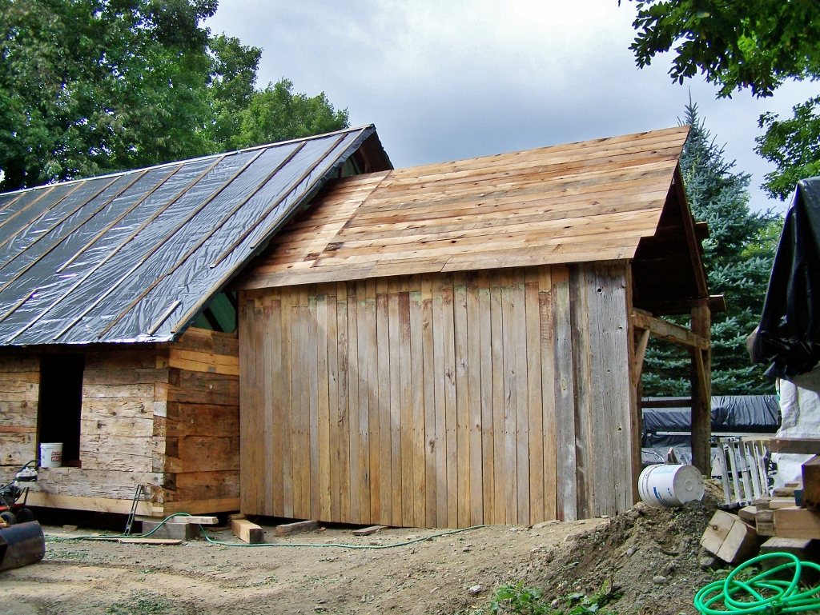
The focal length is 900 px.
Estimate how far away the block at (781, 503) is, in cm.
517.4
